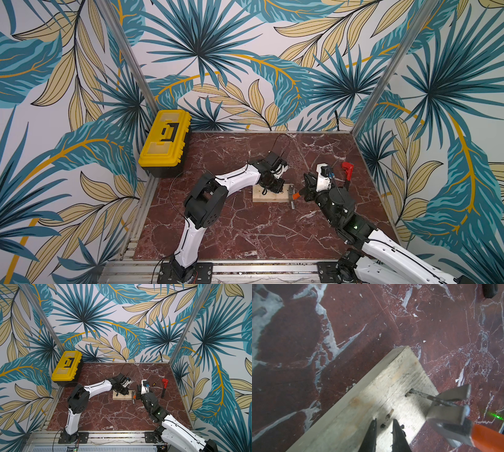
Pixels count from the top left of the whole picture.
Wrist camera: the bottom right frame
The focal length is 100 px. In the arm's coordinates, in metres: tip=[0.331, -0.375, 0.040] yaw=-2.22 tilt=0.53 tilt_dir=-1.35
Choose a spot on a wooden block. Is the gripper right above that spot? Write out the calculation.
Wooden block: pixel (364, 408)
Spot straight below the gripper: (381, 419)
Error right in the picture ~ -0.017 m
Error up in the picture ~ 0.012 m
Picture right, in the arm's axes = (cos(yaw), sin(yaw)) = (cos(-2.22), sin(-2.22)) = (-0.605, -0.797)
Picture up, in the arm's axes = (-sin(yaw), cos(yaw)) = (0.797, -0.605)
Move = error right * picture right + error up * picture up = -0.017 * (-0.605, -0.797) + 0.012 * (0.797, -0.605) = (0.020, 0.006) m
New position = tip + move = (0.331, -0.375) + (0.020, 0.006) = (0.351, -0.369) m
Distance to move = sqrt(0.020**2 + 0.006**2) = 0.021 m
Lined up (within 0.02 m)? 0.021 >= 0.02, so no
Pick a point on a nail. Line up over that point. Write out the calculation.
Nail: pixel (423, 396)
Spot straight below the gripper: (381, 419)
Error right in the picture ~ 0.041 m
Error up in the picture ~ 0.020 m
Picture right, in the arm's axes = (cos(yaw), sin(yaw)) = (cos(-2.22), sin(-2.22)) = (-0.605, -0.797)
Picture up, in the arm's axes = (-sin(yaw), cos(yaw)) = (0.797, -0.605)
Move = error right * picture right + error up * picture up = 0.041 * (-0.605, -0.797) + 0.020 * (0.797, -0.605) = (-0.009, -0.045) m
New position = tip + move = (0.331, -0.375) + (-0.009, -0.045) = (0.322, -0.420) m
Distance to move = sqrt((-0.009)**2 + (-0.045)**2) = 0.046 m
Lined up to begin with (within 0.02 m)? 0.046 >= 0.02, so no
